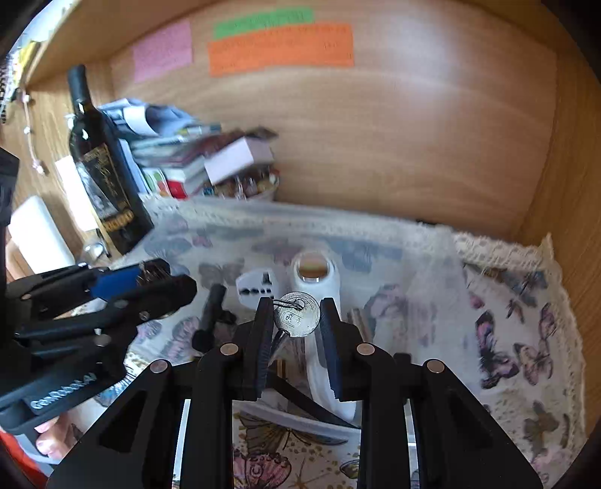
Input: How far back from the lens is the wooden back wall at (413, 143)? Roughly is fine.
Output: 25 cm
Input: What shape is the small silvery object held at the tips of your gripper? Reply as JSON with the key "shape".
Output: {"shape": "round"}
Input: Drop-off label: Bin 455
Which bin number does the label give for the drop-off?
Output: The label gives bin number 455.
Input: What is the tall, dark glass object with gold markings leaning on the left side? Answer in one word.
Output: Bottle
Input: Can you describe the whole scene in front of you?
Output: A black gripper holds a small round silvery object above a translucent plastic container with several items in it. The container sits on a butterfly-patterned cloth with a lacy edge, in front of a wooden panel with colored paper notes stuck to it. On the left are a dark bottle, a pile of papers and small boxes, and part of another gripper.
